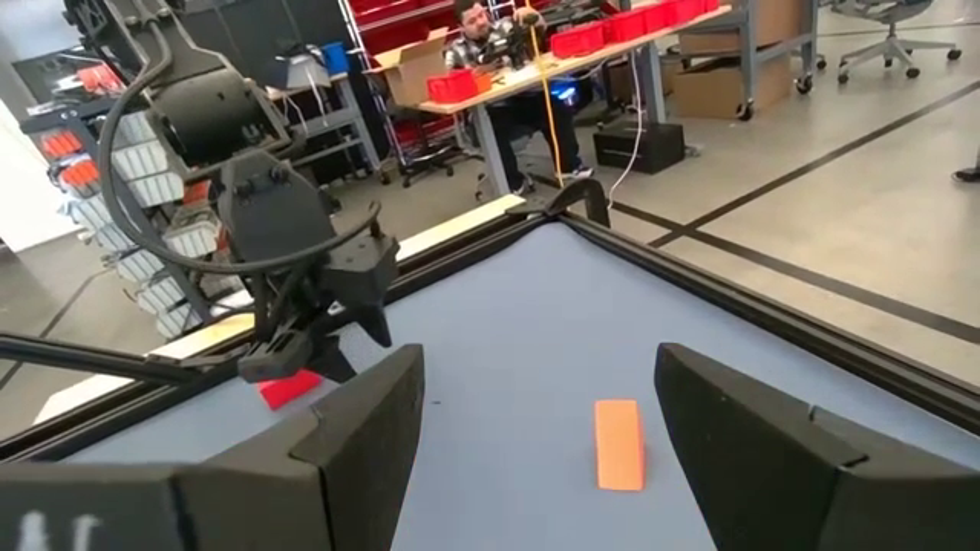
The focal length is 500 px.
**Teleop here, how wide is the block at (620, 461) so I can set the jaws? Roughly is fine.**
The span of the block at (620, 461) from edge to edge is 3 cm.

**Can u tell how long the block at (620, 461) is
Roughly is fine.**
The longest visible dimension of the block at (620, 461) is 6 cm.

